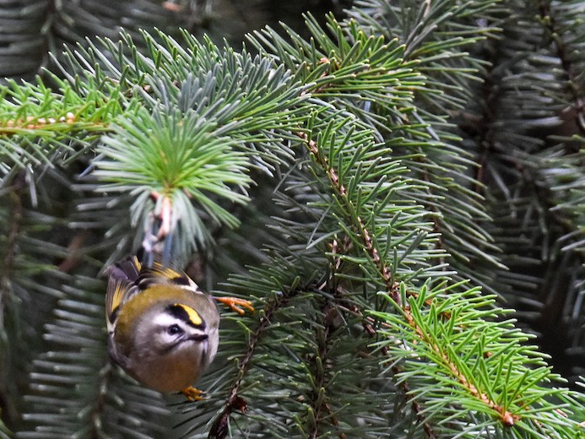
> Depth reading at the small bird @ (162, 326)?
roughly 19.8 inches
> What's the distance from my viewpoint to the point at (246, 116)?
roughly 15.9 inches
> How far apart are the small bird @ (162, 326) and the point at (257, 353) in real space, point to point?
roughly 2.3 inches
